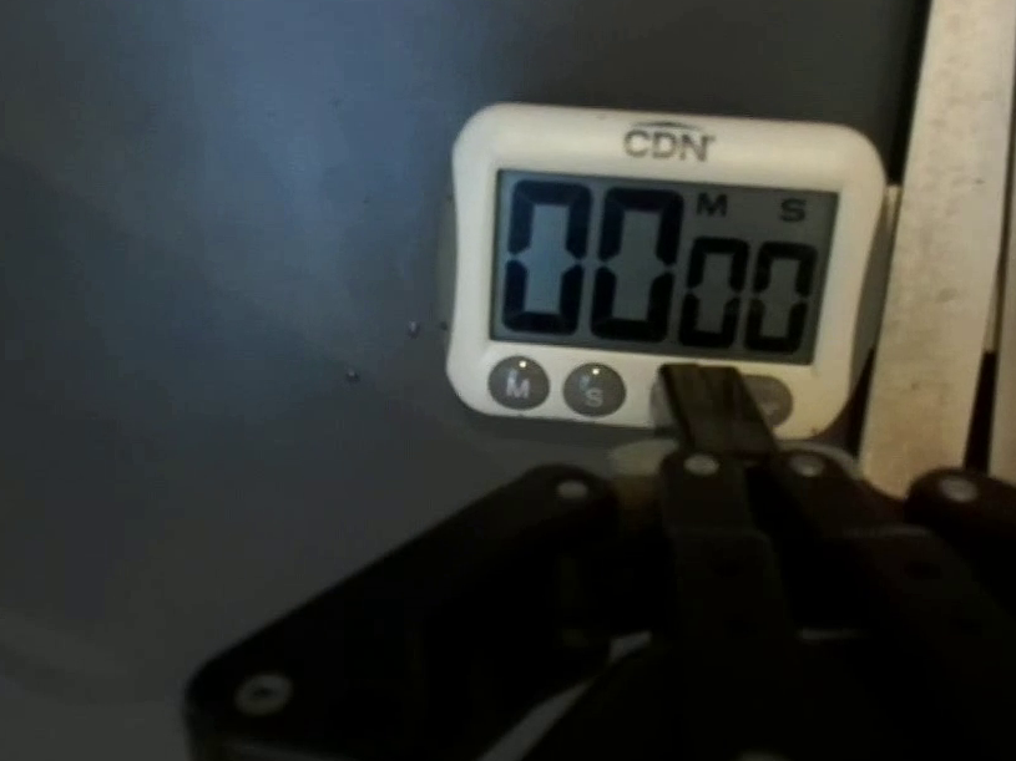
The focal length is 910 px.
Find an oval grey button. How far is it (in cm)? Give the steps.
Location: (592, 390)
Opposite edges: (564, 390), (625, 390)
Apparent size = 625 − 564 = 61 px
True size ≈ 1.2 cm
Depth = focal length × true size ÷ apparent size = 910 × 1.2 ÷ 61 = 17.9 cm
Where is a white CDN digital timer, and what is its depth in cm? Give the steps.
Location: (665, 232)
Opposite edges: (453, 256), (864, 285)
Apparent size = √((864 − 453)² + (285 − 256)²) = 412 px
True size ≈ 7.7 cm
Depth = focal length × true size ÷ apparent size = 910 × 7.7 ÷ 412 = 17.0 cm
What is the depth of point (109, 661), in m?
0.239
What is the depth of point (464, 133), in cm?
17.0
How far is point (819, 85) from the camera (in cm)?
18.5
